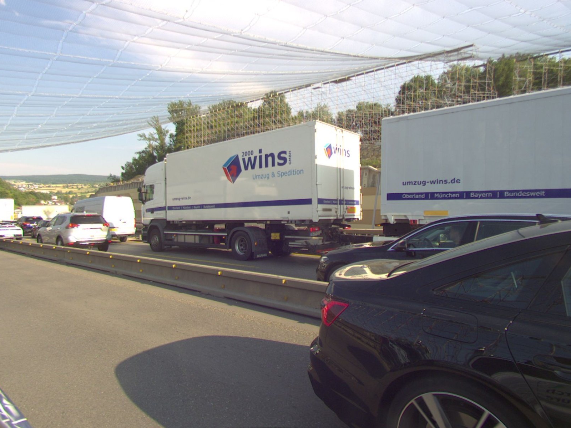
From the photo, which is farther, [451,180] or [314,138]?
[314,138]

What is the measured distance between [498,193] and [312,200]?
14.2 ft

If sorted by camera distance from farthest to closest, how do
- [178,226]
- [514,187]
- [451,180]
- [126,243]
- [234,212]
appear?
[126,243] > [178,226] > [234,212] > [451,180] > [514,187]

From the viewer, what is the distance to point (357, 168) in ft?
37.7

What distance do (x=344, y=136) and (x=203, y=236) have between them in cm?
604

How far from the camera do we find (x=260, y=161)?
432 inches

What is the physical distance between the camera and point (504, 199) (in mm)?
7051

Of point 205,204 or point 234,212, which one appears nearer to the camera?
point 234,212

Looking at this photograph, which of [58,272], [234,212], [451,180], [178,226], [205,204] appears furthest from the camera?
[178,226]

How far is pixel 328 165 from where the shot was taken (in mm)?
10116

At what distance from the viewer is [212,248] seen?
12.6 m

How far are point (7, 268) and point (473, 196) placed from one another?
12.6 metres

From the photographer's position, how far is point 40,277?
8799mm

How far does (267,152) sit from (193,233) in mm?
4480

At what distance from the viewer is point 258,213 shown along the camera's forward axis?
1100cm

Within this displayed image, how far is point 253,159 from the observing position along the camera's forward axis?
36.6 ft

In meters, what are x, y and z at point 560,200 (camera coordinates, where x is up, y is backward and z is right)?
(0.24, -6.53, 4.90)

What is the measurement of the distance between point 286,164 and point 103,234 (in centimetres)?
844

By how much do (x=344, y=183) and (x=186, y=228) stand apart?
8.05 metres

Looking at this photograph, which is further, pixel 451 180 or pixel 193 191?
pixel 193 191

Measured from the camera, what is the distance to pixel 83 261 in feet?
34.5

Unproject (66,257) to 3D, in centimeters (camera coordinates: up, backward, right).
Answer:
(-137, -1139, -717)

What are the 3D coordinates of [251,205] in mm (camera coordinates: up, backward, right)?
(249, -11243, -1092)
